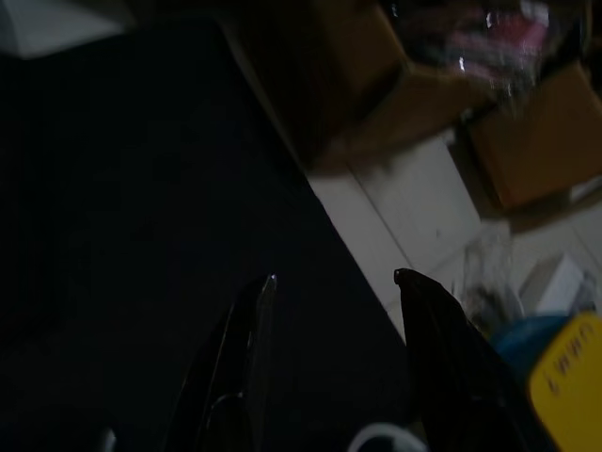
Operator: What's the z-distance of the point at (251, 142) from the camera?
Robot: Approximately 873 millimetres
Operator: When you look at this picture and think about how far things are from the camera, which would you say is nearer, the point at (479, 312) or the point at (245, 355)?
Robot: The point at (245, 355)
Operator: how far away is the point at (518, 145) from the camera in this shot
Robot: Approximately 930 millimetres
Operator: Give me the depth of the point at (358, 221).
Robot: Approximately 908 millimetres
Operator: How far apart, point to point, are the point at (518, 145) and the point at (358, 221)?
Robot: Approximately 436 millimetres
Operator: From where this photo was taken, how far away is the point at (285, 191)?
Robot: Approximately 869 millimetres
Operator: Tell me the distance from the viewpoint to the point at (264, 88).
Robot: Approximately 895 millimetres
